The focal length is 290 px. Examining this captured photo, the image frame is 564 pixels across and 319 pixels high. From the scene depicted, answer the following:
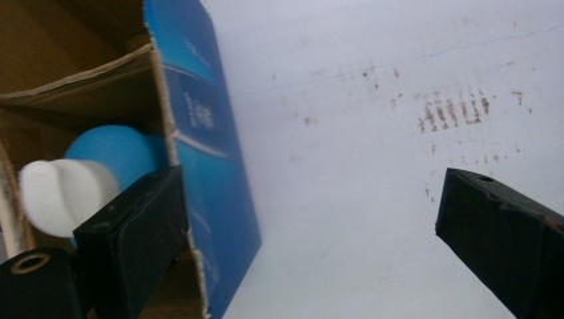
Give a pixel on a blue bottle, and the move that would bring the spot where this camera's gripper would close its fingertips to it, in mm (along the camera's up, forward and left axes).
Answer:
[113,150], offset (12, 35, 97)

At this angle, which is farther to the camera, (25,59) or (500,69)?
(500,69)

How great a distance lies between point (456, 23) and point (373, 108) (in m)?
0.120

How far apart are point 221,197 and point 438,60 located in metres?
0.255

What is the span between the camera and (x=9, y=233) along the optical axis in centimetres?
15.3

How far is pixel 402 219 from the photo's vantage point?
0.984ft

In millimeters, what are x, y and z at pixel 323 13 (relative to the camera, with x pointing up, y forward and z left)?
(152, 299, -43)

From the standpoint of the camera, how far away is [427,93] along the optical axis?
294 mm

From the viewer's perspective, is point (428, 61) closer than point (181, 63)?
No

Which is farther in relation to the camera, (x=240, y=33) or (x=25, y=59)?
(x=240, y=33)

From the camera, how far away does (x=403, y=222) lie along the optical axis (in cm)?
30.0

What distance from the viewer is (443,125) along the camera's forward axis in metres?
0.294

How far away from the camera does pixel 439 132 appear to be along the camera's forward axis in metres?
0.295

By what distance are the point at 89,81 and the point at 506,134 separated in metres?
0.358

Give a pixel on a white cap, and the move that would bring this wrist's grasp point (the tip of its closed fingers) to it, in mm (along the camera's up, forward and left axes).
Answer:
(63, 193), offset (-6, 3, 99)

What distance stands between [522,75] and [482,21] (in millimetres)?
67

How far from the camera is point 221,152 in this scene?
228 mm

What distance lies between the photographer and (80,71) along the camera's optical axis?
9.07 inches

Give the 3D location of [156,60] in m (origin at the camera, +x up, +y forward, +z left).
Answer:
(0.050, 0.144, 0.063)
